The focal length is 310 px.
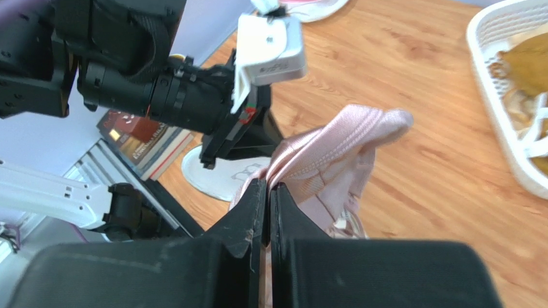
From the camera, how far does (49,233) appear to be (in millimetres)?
708

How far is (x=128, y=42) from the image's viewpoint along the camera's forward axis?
0.647 feet

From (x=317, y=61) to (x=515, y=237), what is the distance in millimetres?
481

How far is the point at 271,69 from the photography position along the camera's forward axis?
0.21 metres

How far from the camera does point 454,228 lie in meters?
0.48

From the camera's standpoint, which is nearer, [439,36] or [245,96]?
[245,96]

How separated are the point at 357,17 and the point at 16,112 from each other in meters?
0.69

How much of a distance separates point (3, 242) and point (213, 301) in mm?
958

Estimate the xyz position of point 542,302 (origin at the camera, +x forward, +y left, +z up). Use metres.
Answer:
(0.411, -0.352, -0.195)

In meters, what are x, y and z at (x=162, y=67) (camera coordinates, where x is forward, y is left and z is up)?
(0.233, 0.084, 0.065)

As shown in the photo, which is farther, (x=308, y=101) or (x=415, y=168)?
(x=308, y=101)

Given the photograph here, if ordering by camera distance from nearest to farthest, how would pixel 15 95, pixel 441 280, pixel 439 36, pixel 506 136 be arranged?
1. pixel 441 280
2. pixel 15 95
3. pixel 506 136
4. pixel 439 36

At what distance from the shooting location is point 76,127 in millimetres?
746

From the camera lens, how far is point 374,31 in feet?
2.26

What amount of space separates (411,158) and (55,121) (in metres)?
0.76

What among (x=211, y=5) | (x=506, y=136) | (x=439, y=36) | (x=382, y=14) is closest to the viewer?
(x=506, y=136)

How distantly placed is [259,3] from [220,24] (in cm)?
68.4

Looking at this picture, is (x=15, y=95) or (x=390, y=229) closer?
(x=15, y=95)

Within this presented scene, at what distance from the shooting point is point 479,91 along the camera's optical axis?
56.2 cm

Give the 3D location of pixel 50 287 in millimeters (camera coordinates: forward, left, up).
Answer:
(31, 23, -14)

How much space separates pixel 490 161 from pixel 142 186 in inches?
26.25

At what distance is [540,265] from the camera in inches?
16.89

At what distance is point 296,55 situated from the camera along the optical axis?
20.8 cm
